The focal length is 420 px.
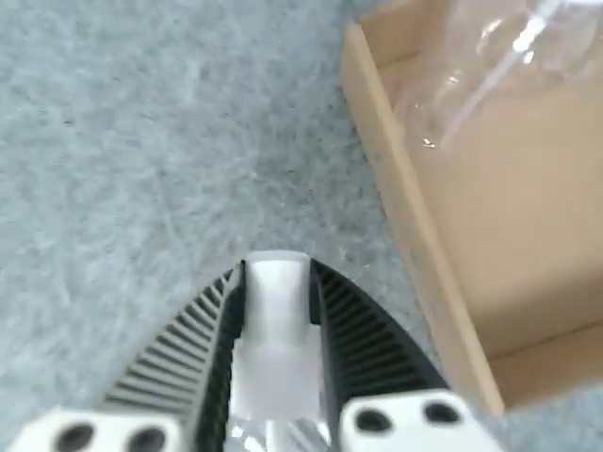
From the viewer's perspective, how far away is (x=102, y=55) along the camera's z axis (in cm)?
21.8

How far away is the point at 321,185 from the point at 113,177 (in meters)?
0.103

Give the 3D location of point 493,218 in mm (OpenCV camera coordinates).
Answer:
(89, -4, 198)

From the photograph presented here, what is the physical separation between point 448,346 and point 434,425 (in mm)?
104

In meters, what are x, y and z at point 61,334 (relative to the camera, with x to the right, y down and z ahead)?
(-0.114, 0.051, 0.204)

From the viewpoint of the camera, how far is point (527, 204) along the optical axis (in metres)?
0.198

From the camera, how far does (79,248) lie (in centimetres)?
20.8

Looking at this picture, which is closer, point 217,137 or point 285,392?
point 285,392

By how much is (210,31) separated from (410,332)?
0.582 ft

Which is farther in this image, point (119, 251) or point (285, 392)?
point (119, 251)

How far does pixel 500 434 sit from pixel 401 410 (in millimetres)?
147

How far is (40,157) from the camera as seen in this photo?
0.702ft

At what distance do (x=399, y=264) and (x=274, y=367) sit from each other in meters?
0.097

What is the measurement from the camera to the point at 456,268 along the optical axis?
0.646 feet

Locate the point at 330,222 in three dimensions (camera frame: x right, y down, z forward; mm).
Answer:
(14, -3, 203)

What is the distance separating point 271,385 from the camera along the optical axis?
12.2cm

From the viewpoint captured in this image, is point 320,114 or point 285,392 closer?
point 285,392

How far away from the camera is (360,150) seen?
20.6 centimetres

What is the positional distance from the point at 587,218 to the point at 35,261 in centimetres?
26.3

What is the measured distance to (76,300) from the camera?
205 millimetres

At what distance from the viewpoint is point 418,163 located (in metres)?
0.201
